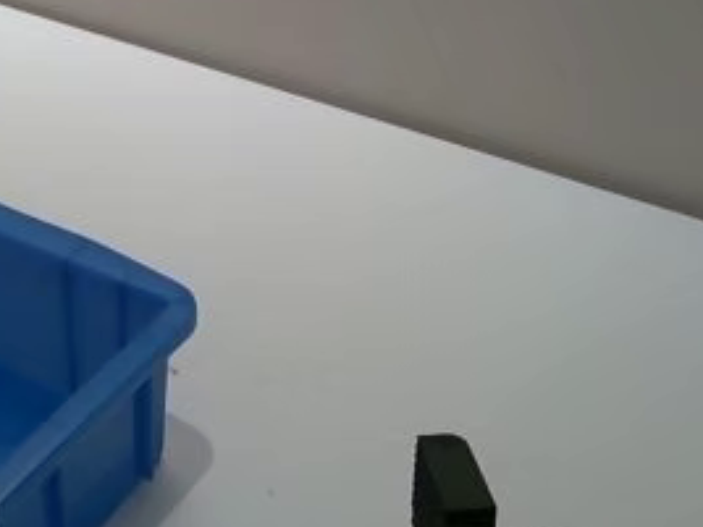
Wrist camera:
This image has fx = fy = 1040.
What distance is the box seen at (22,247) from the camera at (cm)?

35.2 cm.

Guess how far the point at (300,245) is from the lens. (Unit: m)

0.486 m.

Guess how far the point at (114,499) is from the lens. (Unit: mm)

346 mm.

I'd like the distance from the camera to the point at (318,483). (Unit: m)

0.376 m.

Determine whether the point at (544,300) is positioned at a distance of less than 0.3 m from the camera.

No.

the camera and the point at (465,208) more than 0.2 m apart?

Yes.

